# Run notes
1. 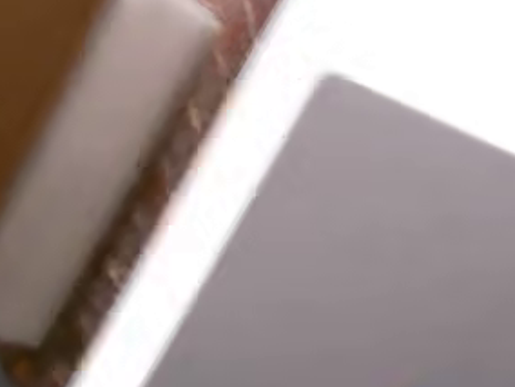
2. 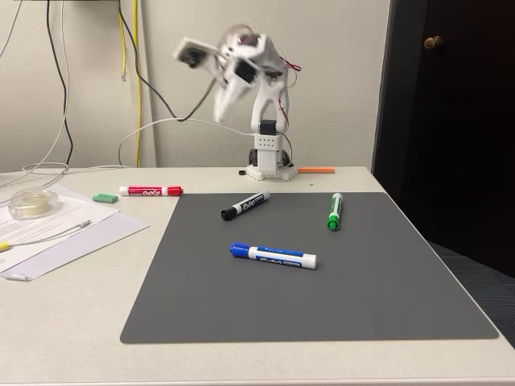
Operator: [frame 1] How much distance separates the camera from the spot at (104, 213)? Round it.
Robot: roughly 81 centimeters
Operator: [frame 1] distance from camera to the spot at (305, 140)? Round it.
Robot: roughly 34 centimeters
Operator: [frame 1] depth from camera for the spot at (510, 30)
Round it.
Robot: roughly 27 centimeters
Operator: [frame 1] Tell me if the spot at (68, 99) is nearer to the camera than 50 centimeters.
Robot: nope
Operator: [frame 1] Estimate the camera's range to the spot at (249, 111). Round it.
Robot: roughly 38 centimeters
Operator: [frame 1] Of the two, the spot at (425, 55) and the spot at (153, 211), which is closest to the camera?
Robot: the spot at (425, 55)
